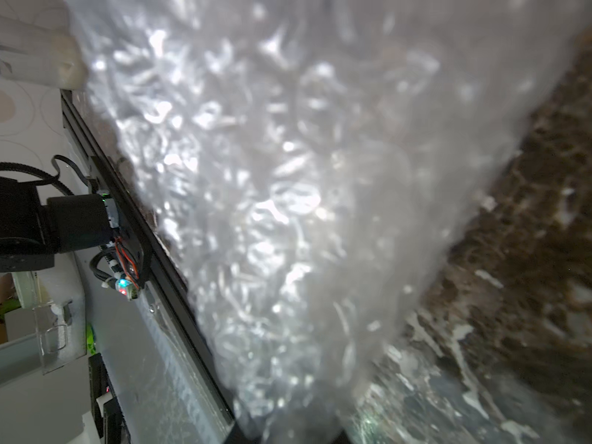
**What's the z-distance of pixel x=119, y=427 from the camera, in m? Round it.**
0.59 meters

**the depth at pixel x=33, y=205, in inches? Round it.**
10 inches

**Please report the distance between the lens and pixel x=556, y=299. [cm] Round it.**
8 centimeters

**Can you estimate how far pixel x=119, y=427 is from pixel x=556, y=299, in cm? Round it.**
84 centimeters

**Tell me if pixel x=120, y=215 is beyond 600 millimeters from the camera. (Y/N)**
N

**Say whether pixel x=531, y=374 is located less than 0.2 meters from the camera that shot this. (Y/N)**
Y

